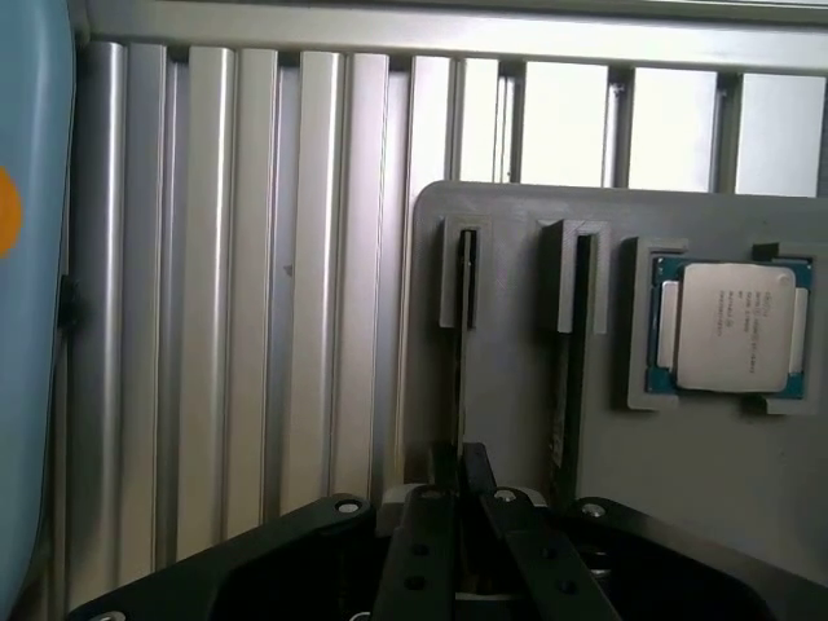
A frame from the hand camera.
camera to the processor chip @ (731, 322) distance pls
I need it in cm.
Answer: 16.5cm, roughly.
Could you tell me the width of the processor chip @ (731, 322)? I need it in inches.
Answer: It's about 1.5in across.
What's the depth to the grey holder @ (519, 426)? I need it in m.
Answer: 0.182m from the camera.
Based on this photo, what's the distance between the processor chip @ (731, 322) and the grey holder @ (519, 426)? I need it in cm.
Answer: Roughly 7.8cm.
